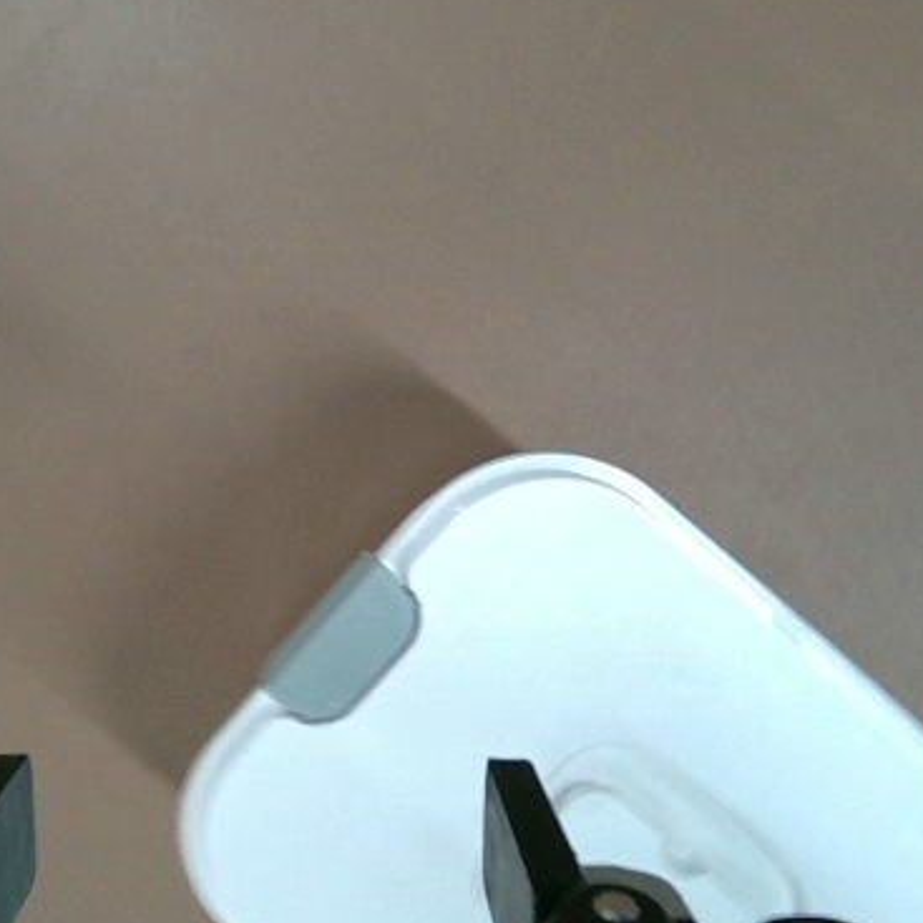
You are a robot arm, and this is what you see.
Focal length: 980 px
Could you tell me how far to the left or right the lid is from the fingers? right by 159mm
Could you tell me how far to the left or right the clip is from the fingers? right by 20mm
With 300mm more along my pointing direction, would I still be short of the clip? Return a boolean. false
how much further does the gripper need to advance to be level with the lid 200mm
